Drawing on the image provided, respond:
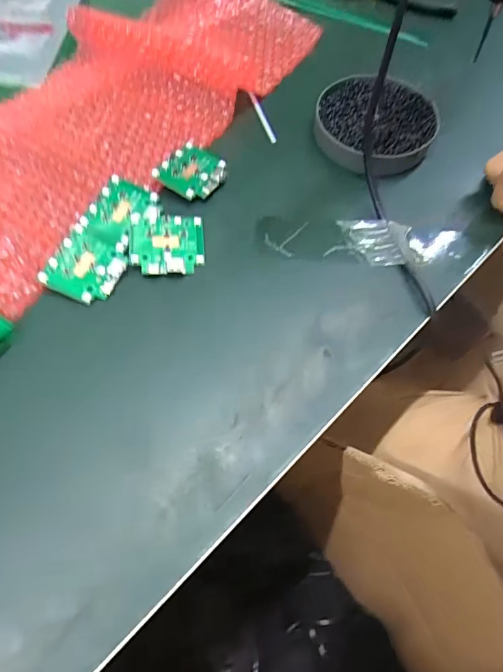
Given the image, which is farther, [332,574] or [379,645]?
[332,574]

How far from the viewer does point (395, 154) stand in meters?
0.388

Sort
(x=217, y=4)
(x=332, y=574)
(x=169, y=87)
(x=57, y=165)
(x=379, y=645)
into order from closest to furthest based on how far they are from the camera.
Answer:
(x=57, y=165)
(x=169, y=87)
(x=217, y=4)
(x=379, y=645)
(x=332, y=574)

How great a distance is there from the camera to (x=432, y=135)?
1.304 ft

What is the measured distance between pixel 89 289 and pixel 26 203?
108 millimetres

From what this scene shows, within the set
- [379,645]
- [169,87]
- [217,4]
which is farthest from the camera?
[379,645]

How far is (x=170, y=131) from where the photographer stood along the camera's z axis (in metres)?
0.422

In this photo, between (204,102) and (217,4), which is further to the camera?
(217,4)

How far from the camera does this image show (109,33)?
0.424 m

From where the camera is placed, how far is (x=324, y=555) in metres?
0.761

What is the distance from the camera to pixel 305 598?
28.79 inches

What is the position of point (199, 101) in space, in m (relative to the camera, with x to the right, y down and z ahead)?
(-0.052, -0.234, 0.431)

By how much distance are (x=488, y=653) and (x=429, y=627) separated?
0.386 feet

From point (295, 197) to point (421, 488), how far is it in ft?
0.914

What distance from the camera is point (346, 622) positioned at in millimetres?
690

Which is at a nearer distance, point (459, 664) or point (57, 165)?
point (57, 165)

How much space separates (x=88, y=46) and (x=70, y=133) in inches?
4.47

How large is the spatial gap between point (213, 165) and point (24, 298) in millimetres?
200

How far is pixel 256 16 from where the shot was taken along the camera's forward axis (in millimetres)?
484

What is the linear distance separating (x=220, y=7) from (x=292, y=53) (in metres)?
0.103

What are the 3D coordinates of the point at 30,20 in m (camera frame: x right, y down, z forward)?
(-0.260, -0.371, 0.508)

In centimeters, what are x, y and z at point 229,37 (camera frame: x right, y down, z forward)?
(-2.4, -33.5, 48.5)

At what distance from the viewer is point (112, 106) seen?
1.385 feet
